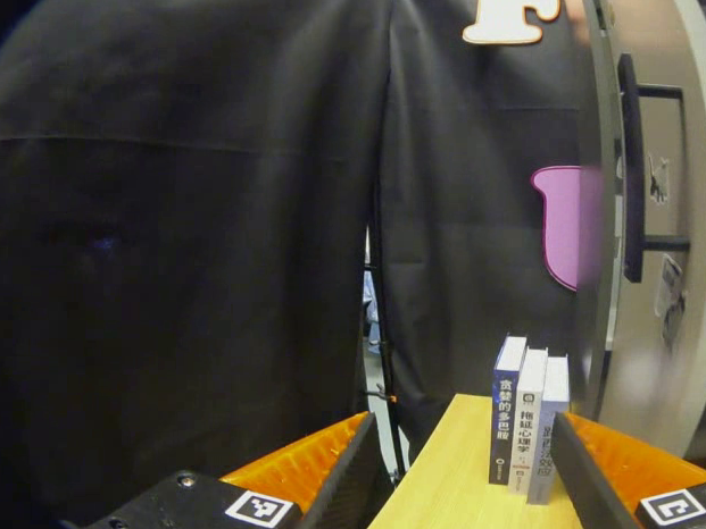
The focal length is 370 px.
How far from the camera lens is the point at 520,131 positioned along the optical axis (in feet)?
2.08

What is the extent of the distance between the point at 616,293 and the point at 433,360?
52.8 centimetres

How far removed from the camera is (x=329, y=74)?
1.817ft

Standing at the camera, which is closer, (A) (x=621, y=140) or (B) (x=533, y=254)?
(A) (x=621, y=140)

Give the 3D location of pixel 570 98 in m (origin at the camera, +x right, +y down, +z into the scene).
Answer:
(0.409, -0.393, 0.564)

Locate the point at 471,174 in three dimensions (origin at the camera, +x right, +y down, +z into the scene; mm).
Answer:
(235, -214, 696)

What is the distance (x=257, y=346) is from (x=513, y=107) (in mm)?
686

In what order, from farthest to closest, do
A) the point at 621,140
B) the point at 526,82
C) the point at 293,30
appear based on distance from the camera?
the point at 526,82
the point at 293,30
the point at 621,140

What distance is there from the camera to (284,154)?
20.04 inches

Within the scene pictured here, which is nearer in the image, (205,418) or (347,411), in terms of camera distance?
(205,418)

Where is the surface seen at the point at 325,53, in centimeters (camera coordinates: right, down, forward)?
(-7.8, -40.6, 53.6)

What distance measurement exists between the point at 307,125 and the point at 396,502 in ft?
2.20

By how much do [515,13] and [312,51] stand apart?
46.8 cm

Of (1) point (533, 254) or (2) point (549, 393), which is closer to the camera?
(2) point (549, 393)

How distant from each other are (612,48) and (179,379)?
0.66 metres

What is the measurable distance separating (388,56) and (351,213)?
1.349 feet

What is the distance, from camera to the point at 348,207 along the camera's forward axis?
2.136 ft

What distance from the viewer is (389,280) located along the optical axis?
744mm

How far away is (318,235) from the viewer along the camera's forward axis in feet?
1.95

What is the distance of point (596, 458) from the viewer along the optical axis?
0.267 feet

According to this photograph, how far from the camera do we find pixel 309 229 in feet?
1.89

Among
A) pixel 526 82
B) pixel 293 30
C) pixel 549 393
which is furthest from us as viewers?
pixel 526 82

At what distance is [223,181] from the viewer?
1.435ft
